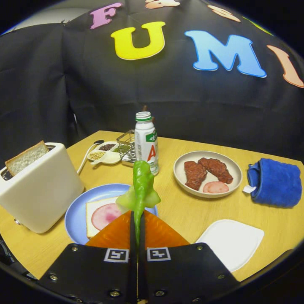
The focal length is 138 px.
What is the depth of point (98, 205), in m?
0.25
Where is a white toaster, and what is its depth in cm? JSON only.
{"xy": [39, 190], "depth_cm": 22.6}
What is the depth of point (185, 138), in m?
0.66
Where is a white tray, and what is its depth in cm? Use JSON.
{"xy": [232, 242], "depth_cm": 16.7}
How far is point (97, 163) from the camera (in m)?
0.52
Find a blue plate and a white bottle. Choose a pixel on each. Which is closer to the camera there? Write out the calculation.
Blue plate: pixel (77, 211), depth ~ 29.0 cm
White bottle: pixel (146, 141), depth ~ 34.7 cm
Depths: 29.0 < 34.7
Closer to the camera: blue plate
